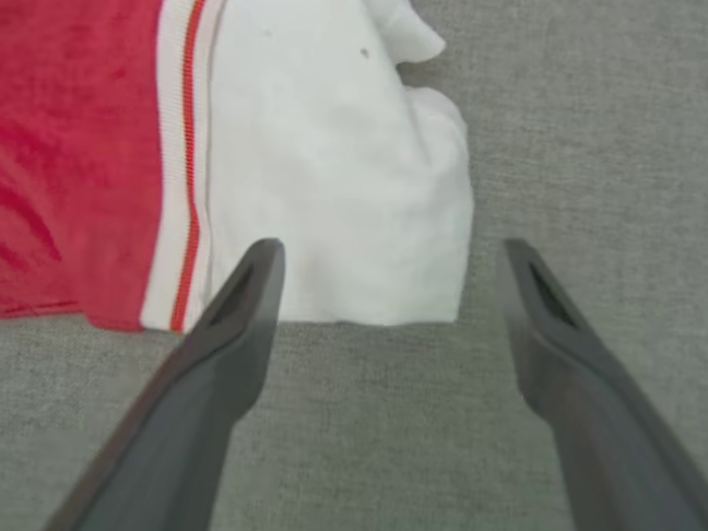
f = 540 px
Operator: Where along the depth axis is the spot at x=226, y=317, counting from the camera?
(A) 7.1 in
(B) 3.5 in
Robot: B
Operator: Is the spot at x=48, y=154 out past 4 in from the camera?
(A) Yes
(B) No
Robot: A
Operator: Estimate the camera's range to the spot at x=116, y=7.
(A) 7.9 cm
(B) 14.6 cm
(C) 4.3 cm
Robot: B
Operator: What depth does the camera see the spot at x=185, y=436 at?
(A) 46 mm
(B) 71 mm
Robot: B
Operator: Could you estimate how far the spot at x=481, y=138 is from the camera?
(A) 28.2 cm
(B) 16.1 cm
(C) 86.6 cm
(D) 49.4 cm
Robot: B
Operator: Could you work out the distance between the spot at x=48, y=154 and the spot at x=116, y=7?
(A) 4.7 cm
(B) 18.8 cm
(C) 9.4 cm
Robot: A
